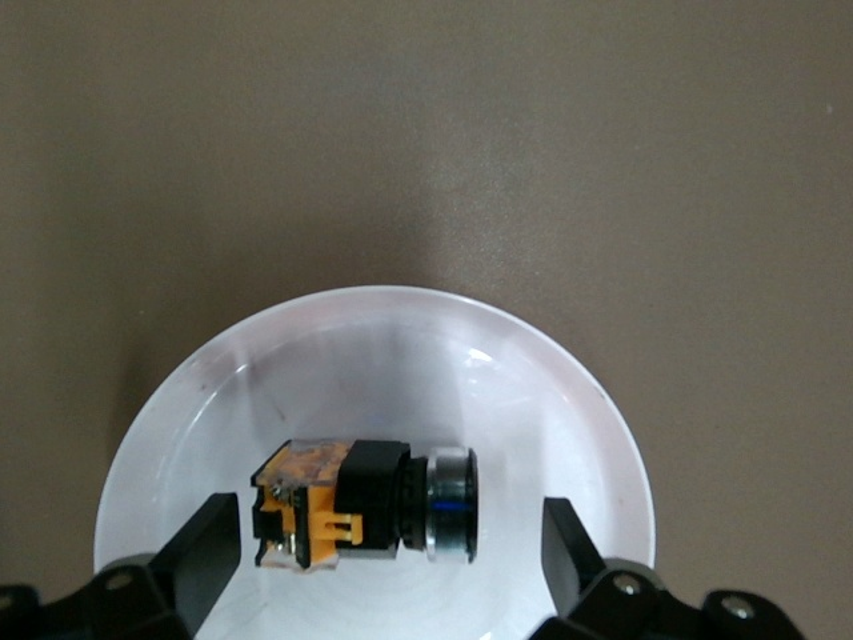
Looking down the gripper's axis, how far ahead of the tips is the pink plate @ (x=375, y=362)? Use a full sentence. Only counting the approach direction, the pink plate @ (x=375, y=362) is forward of the fingertip plane by 1.8 cm.
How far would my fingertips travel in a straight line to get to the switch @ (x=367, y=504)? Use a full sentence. Right now, the switch @ (x=367, y=504) is 1.8 cm from the gripper tips.
